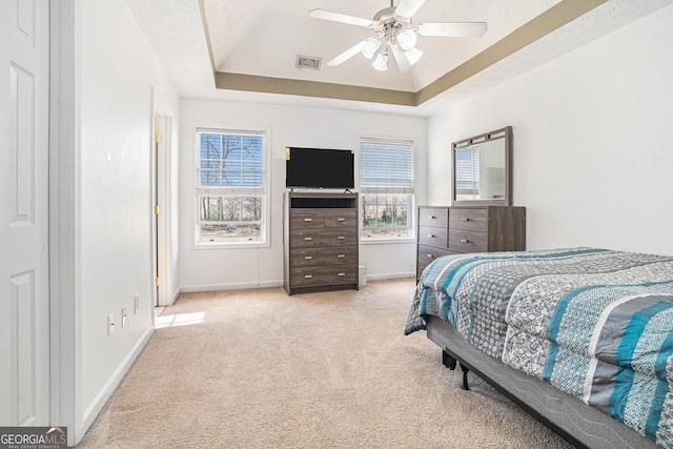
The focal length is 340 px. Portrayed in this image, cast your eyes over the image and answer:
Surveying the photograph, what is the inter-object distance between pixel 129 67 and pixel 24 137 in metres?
1.27

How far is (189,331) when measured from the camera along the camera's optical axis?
2.98 metres

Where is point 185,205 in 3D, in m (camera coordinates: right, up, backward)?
(-1.96, 0.25, -4.36)

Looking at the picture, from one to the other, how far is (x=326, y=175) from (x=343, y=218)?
2.17 feet

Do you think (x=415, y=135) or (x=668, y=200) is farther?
(x=415, y=135)

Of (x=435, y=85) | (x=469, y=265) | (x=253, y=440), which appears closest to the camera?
(x=253, y=440)

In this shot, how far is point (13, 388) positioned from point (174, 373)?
3.26ft

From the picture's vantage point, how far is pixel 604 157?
2832 millimetres

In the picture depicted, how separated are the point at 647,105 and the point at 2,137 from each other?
3837 mm

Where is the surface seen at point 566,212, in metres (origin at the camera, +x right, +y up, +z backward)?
(2.17, 0.11, -3.17)

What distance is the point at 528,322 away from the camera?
1.41 metres

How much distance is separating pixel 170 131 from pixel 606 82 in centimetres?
424

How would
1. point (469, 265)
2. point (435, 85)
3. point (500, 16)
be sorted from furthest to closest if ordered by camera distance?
point (435, 85) > point (500, 16) > point (469, 265)

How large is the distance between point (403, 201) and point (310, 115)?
1.94 m

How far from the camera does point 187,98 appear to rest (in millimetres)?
4344

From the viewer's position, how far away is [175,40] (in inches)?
113

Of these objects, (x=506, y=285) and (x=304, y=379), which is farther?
(x=304, y=379)

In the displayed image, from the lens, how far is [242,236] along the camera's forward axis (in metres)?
4.64

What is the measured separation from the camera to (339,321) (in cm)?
324

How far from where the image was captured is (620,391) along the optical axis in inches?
42.3

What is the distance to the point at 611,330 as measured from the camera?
112 centimetres

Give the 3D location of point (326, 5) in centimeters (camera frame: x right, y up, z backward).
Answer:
(-10, 224, -344)

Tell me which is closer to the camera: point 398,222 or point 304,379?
point 304,379
